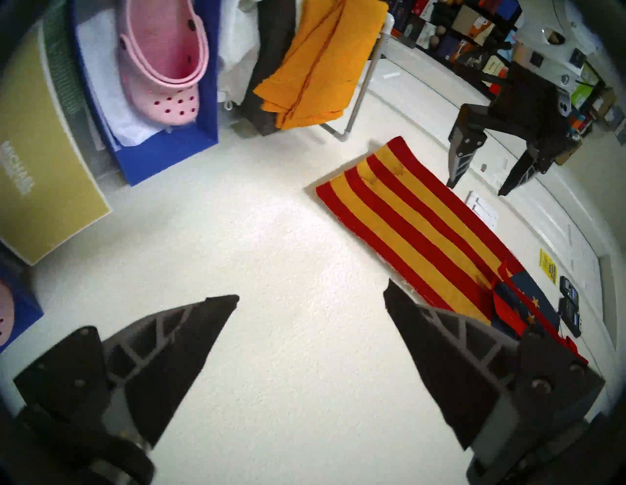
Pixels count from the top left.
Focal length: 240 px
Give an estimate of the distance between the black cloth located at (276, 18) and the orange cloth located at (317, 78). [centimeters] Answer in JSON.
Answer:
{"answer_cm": 10.9}
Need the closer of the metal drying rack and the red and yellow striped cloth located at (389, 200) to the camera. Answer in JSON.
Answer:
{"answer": "metal drying rack"}
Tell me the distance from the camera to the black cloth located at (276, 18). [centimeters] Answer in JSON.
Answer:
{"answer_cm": 29.1}
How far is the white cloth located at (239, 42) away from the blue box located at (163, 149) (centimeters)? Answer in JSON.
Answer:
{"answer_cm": 20.6}
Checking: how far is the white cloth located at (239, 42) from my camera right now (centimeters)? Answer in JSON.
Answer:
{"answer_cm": 28.6}
